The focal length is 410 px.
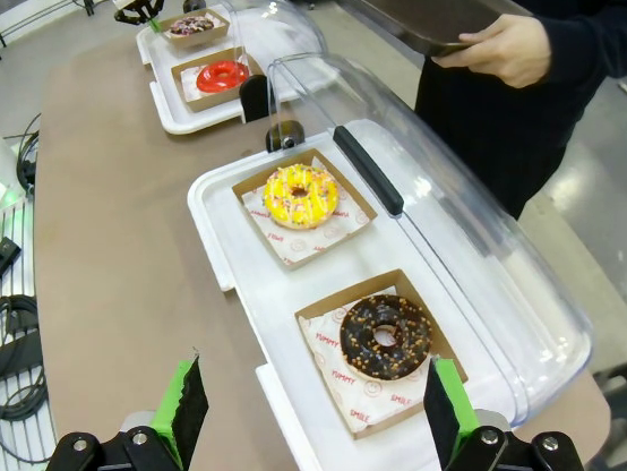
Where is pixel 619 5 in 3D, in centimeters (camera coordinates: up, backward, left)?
(26.8, -31.7, -34.9)

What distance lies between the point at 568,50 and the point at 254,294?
42.6cm

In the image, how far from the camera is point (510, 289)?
0.869 feet

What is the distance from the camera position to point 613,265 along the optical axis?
4.942 feet

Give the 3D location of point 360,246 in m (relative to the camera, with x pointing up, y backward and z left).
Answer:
(-0.013, -0.491, -0.057)

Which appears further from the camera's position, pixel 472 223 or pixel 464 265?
pixel 472 223

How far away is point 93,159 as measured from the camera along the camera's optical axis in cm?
61.5

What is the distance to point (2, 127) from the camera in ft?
6.841

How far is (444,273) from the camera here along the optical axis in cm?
27.2

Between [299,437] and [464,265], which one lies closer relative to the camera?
[464,265]

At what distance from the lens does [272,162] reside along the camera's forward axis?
55.1 cm

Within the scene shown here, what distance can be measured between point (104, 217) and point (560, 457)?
0.596 meters

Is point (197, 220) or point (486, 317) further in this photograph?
point (197, 220)

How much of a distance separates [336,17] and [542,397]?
2941 mm

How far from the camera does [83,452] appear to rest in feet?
0.259

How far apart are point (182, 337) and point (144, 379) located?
66 millimetres

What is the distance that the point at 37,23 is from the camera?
2.948 meters

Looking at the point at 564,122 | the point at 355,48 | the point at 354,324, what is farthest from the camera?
the point at 355,48

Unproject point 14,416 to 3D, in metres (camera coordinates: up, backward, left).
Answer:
(-0.290, -0.495, 0.491)

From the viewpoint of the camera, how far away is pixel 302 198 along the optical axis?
0.503 meters

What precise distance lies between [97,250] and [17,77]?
10.184ft

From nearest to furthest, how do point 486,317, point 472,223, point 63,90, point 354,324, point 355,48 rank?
point 486,317 < point 472,223 < point 354,324 < point 63,90 < point 355,48

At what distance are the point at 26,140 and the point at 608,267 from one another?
2172mm
